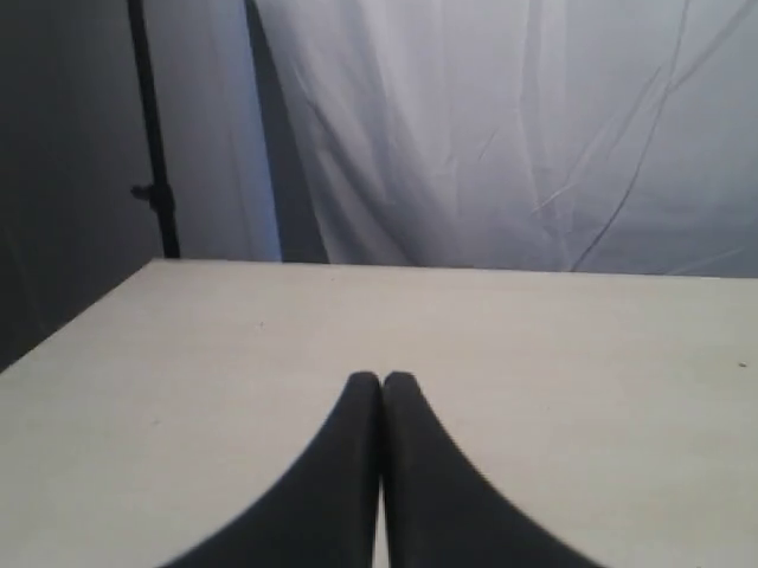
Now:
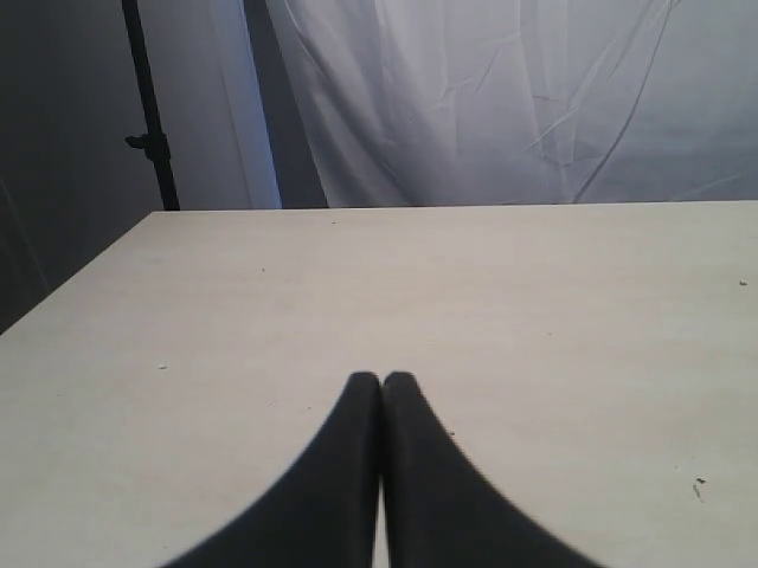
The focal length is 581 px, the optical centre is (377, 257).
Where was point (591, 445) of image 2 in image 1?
[588, 539]
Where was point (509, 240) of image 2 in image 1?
[508, 310]
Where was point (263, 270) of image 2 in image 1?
[260, 331]
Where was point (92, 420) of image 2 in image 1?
[77, 488]
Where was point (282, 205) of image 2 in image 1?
[282, 259]
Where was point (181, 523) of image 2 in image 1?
out of view
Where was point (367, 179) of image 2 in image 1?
[368, 238]
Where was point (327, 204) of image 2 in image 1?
[327, 260]
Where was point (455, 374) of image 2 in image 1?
hidden
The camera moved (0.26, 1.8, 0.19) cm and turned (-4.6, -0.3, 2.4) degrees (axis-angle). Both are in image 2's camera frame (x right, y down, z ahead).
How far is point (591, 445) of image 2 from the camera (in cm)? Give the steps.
Same point in image 1: (588, 539)
Lens distortion: small
Corrected for the turn = (588, 539) rotated by (4.6, 0.3, -2.4) degrees = (595, 475)
Disparity in y = 475 - 445 = 30 px
Pixels from centre = 475 - 257 = 218 px
Depth = (focal length × move down - pixels from centre × move ahead) / disparity = (581 × 1.8 - 218 × 0.19) / 30 = (1045.8 - 41.42) / 30 = 1004.38 / 30 = 33.5 cm
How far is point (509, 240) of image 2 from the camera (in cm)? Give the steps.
Same point in image 1: (508, 310)
Lens distortion: small
Corrected for the turn = (508, 310) rotated by (4.6, 0.3, -2.4) degrees = (512, 258)
Disparity in y = 258 - 240 = 18 px
Pixels from centre = 258 - 257 = 1 px
Depth = (focal length × move down - pixels from centre × move ahead) / disparity = (581 × 1.8 - 1 × 0.19) / 18 = (1045.8 - 0.19) / 18 = 1045.61 / 18 = 58.1 cm
